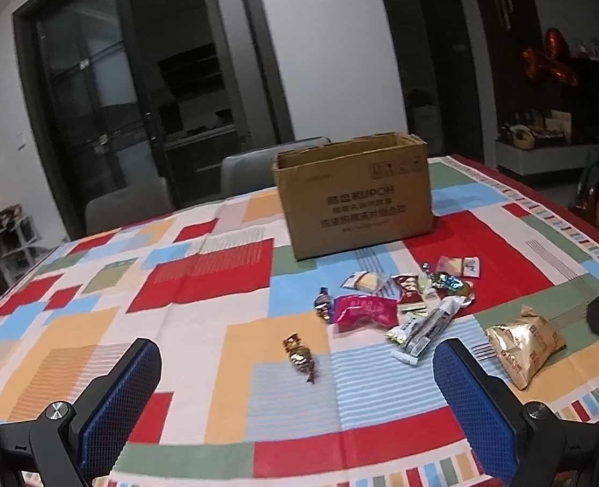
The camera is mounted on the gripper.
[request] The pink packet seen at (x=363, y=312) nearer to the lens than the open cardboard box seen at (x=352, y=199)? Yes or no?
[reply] yes
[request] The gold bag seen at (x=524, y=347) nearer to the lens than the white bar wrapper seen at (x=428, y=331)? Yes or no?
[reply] yes
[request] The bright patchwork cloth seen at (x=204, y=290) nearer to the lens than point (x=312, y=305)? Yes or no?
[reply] no
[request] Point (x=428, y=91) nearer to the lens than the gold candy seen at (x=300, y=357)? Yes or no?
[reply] no
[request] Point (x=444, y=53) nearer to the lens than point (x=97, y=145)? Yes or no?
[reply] no
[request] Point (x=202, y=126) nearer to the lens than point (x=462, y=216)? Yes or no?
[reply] no
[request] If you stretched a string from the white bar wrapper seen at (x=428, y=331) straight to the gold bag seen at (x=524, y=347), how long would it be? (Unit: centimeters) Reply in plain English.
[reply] Just about 10.4 centimetres.
